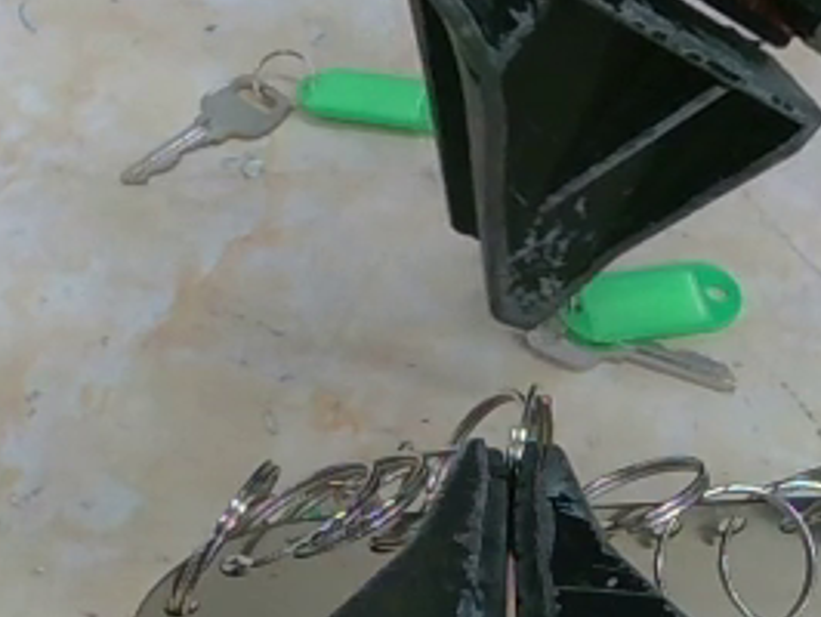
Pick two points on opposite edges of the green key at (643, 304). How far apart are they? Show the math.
True span ≈ 4.6 cm
Endpoints: (565, 316), (739, 291)
Span in pixels = √((739 − 565)² + (316 − 291)²) = 176 px
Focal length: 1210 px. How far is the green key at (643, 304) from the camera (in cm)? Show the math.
Depth = focal length × true span ÷ span in pixels = 1210 × 4.6 ÷ 176 = 31.6 cm
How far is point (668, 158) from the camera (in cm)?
23.1
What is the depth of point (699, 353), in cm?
30.5
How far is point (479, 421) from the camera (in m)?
0.289
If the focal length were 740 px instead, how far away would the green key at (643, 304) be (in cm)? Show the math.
Depth = focal length × true span ÷ span in pixels = 740 × 4.6 ÷ 176 = 19.3 cm
